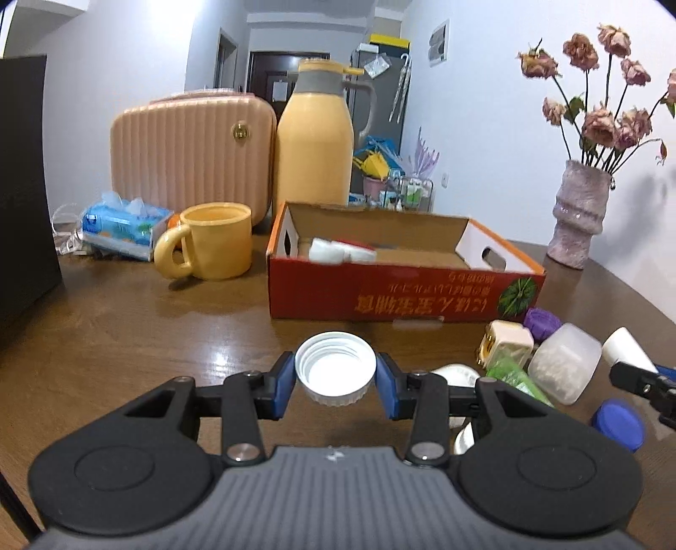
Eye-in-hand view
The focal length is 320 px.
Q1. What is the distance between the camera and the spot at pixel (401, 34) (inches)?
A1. 106.2 in.

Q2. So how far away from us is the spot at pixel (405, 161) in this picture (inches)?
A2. 105.7 in.

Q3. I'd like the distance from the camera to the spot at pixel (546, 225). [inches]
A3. 37.5 in.

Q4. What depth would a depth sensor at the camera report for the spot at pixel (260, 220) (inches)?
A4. 20.8 in.

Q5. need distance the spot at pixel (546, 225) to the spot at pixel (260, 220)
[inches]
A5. 39.1 in.

